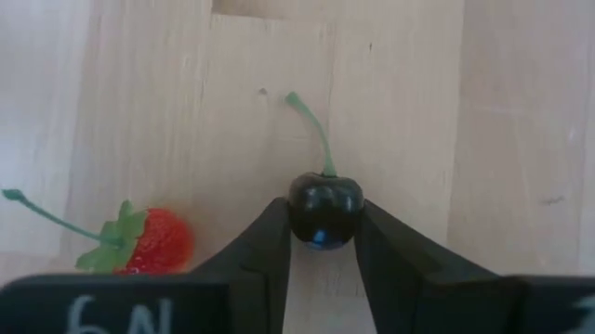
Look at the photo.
how much to nudge the hand left or right for the dark cherry at column 323, row 209
Report lengths in centimeters. Use a full sentence.
Answer:
The side-to-side move that centers the gripper on the dark cherry at column 323, row 209 is 0.2 cm to the left.
am I lined up on the green stem at column 328, row 163 to within 3 cm
Yes or no?
Answer:
Yes.
Looking at the image, how far left or right of the fingertips is the strawberry at column 152, row 242? Report lengths in centimeters. Use a full sentence.
Answer:
Compared with the fingertips, the strawberry at column 152, row 242 sits off to the side by 5.4 cm to the left.
